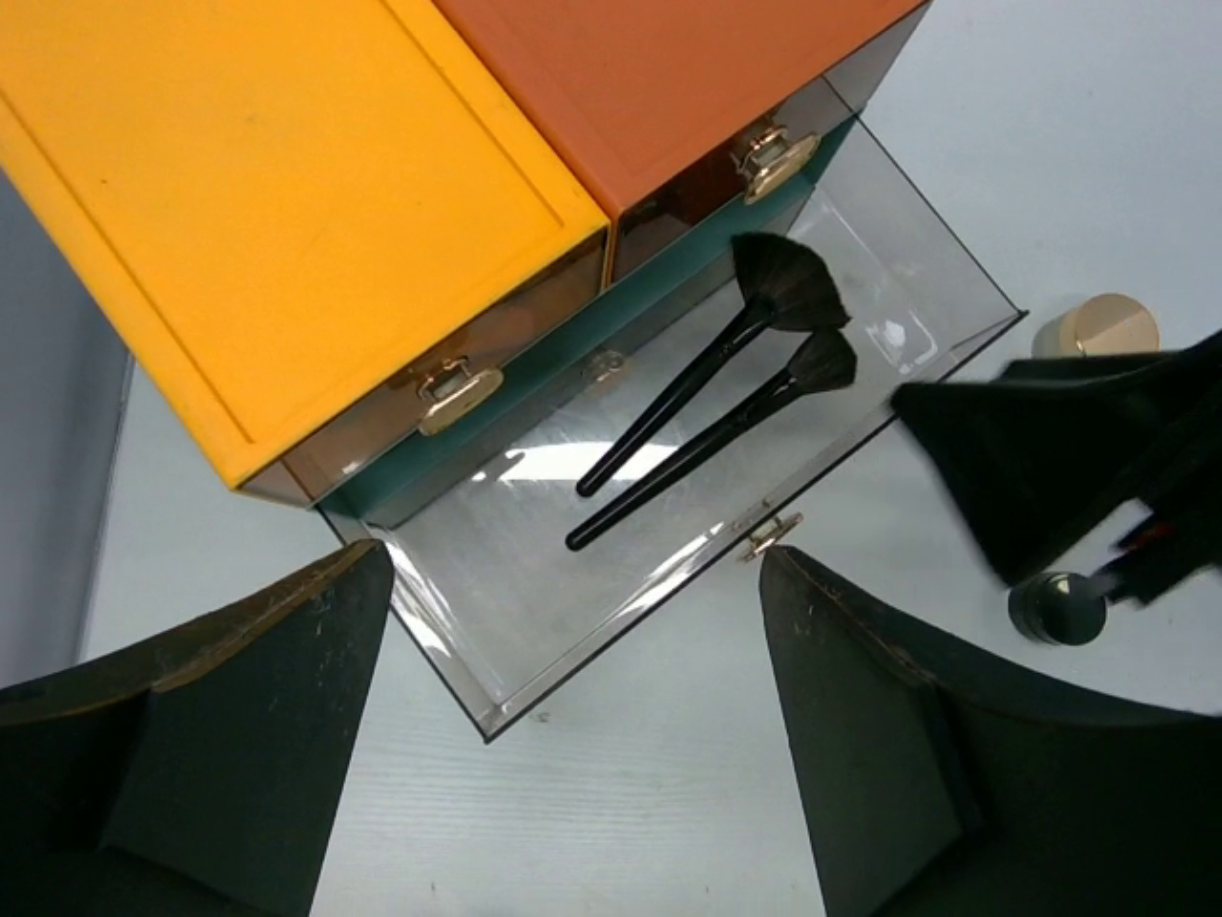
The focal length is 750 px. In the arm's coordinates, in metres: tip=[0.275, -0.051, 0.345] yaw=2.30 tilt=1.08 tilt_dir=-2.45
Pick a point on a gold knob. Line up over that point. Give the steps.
Gold knob: at (451, 392)
Spot straight below the gripper: (563, 599)
Error right in the image ≈ -0.044 m
Error up in the image ≈ 0.072 m
Image right, in the arm's axes = (cos(yaw), sin(yaw)) = (cos(2.30), sin(2.30)) = (-0.666, 0.746)
Image up, in the arm's axes = (-sin(yaw), cos(yaw)) = (-0.746, -0.666)
Move = error right × image right + error up × image up = -0.044 × (-0.666, 0.746) + 0.072 × (-0.746, -0.666) = (-0.024, -0.081) m
New position = tip + move = (0.275, -0.051) + (-0.024, -0.081) = (0.251, -0.132) m
Distance to move = √((-0.024)² + (-0.081)²) = 0.084 m
Lined up before moving (within 0.02 m)? 0.084 ≥ 0.02, so no
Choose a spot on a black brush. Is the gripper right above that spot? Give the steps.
Black brush: at (787, 285)
Spot straight below the gripper: (563, 599)
Error right in the image ≈ 0.120 m
Error up in the image ≈ 0.169 m
Image right, in the arm's axes = (cos(yaw), sin(yaw)) = (cos(2.30), sin(2.30)) = (-0.666, 0.746)
Image up, in the arm's axes = (-sin(yaw), cos(yaw)) = (-0.746, -0.666)
Move = error right × image right + error up × image up = 0.120 × (-0.666, 0.746) + 0.169 × (-0.746, -0.666) = (-0.206, -0.023) m
New position = tip + move = (0.275, -0.051) + (-0.206, -0.023) = (0.069, -0.074) m
Distance to move = √((-0.206)² + (-0.023)²) = 0.207 m
Lined up (within 0.02 m)? 0.207 ≥ 0.02, so no
